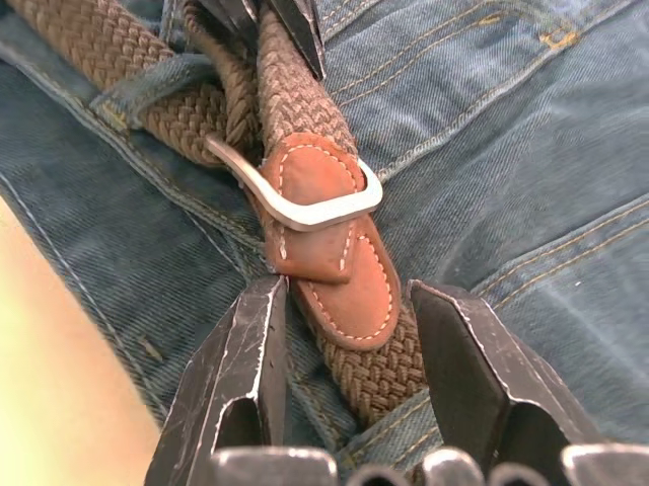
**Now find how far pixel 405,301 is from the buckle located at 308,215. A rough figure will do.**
4 cm.

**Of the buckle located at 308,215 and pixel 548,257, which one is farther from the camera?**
Pixel 548,257.

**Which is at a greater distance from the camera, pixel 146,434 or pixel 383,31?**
Pixel 383,31.

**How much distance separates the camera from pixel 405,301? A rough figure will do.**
12 cm.

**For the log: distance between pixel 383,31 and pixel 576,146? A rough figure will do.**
9 cm.

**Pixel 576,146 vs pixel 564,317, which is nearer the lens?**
Pixel 564,317.

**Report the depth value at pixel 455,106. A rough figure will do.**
15 cm.

